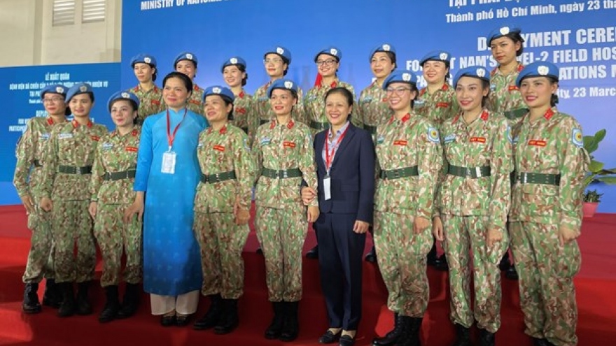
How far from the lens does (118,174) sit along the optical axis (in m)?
3.69

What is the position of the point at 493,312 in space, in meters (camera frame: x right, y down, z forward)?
(1.03, 0.78, 2.73)

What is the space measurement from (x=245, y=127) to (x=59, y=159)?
65.1 inches

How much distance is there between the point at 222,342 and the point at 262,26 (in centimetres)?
491

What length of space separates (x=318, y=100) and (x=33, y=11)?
7850mm

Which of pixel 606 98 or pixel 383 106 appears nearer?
pixel 383 106

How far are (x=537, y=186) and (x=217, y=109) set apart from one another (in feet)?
6.91

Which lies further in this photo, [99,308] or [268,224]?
[99,308]

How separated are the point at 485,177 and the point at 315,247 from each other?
1586 millimetres

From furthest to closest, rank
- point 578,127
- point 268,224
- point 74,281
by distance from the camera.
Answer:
point 74,281 → point 268,224 → point 578,127

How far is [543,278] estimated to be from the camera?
106 inches

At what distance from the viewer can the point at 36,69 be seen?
8.29 meters

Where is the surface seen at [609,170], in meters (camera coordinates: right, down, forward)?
(3.39, -0.03, 5.53)

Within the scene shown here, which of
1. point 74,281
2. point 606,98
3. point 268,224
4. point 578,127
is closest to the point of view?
point 578,127

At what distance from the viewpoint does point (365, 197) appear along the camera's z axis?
120 inches

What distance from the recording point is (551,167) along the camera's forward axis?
2688 mm

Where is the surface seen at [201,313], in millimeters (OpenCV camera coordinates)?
(-797, 1058, 3697)

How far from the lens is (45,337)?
3.68 meters

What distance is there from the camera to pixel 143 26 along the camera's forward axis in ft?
25.1

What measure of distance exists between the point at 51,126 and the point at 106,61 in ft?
17.4

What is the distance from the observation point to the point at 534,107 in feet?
9.29

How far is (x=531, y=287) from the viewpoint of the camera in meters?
2.74

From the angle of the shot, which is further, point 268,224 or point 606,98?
point 606,98
